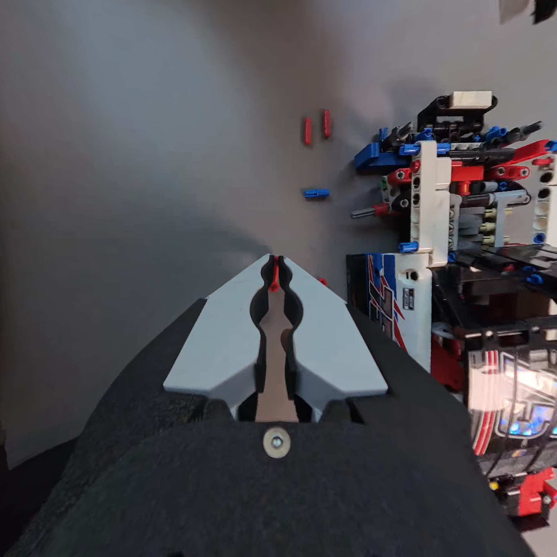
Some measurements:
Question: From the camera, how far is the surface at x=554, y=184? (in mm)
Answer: 125

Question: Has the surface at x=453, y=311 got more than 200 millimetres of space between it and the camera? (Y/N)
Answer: N

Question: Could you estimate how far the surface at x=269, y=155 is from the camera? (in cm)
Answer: 15.2

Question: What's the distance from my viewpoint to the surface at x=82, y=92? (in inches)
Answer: 5.3

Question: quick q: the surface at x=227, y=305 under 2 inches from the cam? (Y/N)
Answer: N

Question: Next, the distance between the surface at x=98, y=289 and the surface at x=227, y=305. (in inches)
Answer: 4.4

